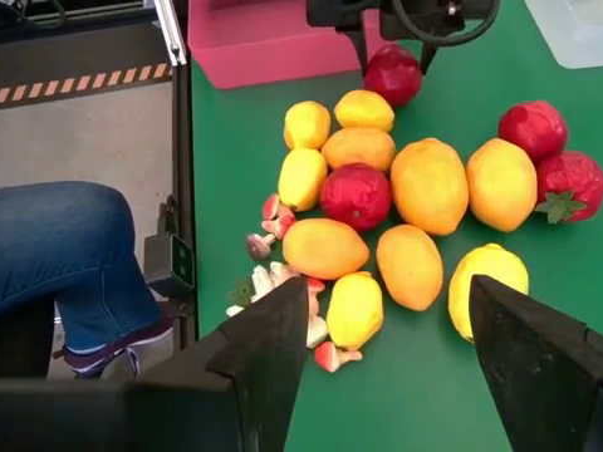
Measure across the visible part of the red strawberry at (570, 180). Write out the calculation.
Real size ≈ 7.1 cm
Edge pixels: (570, 151), (570, 221)
Size in pixels = 221 − 151 = 70 px
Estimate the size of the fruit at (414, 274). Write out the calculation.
Real size ≈ 7.6 cm
Edge pixels: (393, 227), (428, 305)
Size in pixels = √((428 − 393)² + (305 − 227)²) = 85 px
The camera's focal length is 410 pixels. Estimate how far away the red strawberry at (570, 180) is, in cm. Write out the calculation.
Depth = focal length × real size ÷ size in pixels = 410 × 7.1 ÷ 70 = 41.6 cm
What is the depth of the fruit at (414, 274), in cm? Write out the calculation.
Depth = focal length × real size ÷ size in pixels = 410 × 7.6 ÷ 85 = 36.7 cm
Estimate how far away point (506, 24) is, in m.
0.59
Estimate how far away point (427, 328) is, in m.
0.39
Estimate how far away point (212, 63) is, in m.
0.50
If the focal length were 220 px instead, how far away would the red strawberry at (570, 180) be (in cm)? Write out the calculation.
Depth = focal length × real size ÷ size in pixels = 220 × 7.1 ÷ 70 = 22.3 cm
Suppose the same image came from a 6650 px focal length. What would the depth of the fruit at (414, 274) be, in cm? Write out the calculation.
Depth = focal length × real size ÷ size in pixels = 6650 × 7.6 ÷ 85 = 594.6 cm
